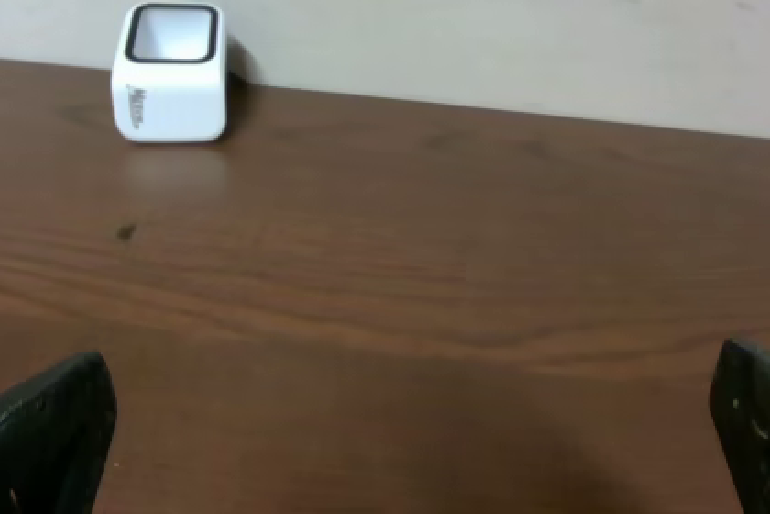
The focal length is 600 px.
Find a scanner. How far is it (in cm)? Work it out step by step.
Position in the image: (169, 72)
Edges: (112, 72), (228, 72)
Size in pixels = 228 - 112 = 116 px
True size: about 8.6 cm
Distance from the camera = focal length * true size / size in pixels = 600 * 8.6 / 116 = 44.5 cm
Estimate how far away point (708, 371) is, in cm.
33.3
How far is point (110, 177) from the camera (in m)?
0.445
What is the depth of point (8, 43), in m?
0.603
